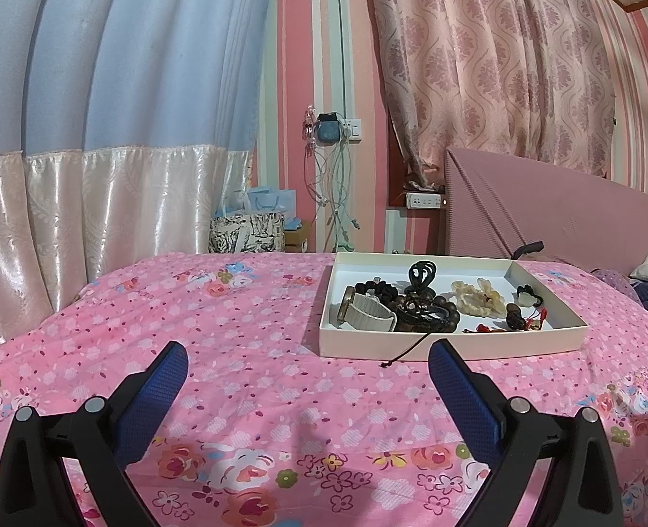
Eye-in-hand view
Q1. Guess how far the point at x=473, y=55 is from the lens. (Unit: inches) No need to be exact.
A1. Roughly 35 inches.

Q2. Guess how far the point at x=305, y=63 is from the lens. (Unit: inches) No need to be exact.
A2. Roughly 39 inches.

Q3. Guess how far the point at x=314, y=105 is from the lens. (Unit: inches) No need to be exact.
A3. Roughly 42 inches.

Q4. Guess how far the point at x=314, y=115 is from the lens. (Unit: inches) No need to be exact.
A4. Roughly 42 inches.

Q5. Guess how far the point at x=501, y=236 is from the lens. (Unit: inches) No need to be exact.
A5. Roughly 41 inches.

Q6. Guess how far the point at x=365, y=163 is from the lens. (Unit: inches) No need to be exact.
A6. Roughly 44 inches.

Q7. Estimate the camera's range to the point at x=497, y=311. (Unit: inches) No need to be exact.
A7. Approximately 13 inches.

